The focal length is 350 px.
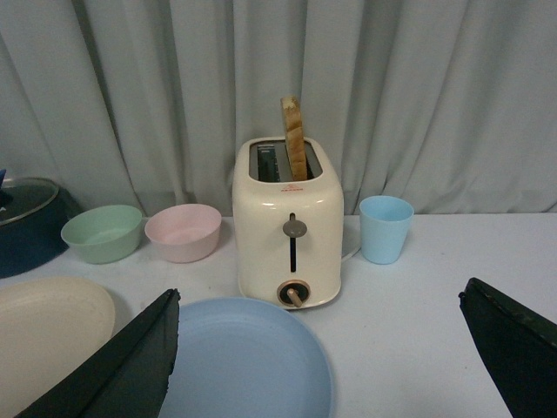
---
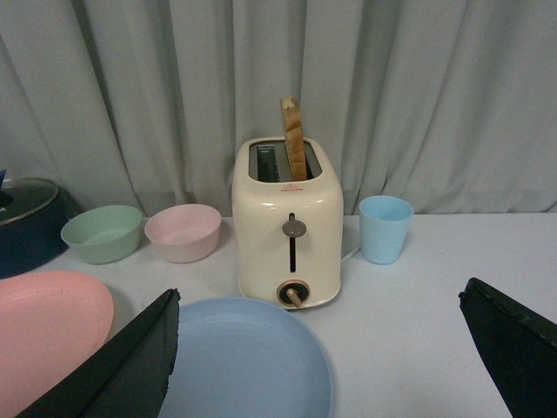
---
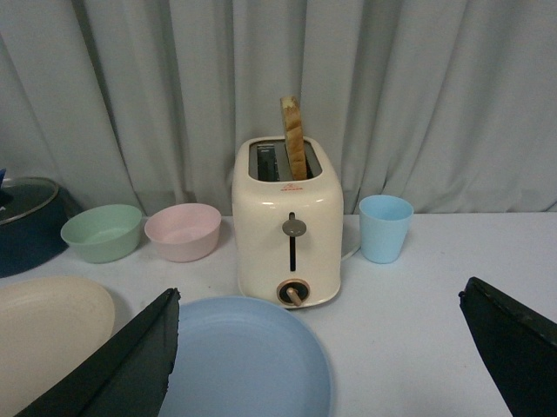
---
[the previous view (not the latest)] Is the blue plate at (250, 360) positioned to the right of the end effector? No
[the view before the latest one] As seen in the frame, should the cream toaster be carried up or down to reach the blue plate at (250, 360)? Down
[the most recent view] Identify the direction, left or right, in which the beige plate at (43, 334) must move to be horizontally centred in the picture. Right
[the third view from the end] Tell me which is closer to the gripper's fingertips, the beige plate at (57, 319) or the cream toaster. The cream toaster
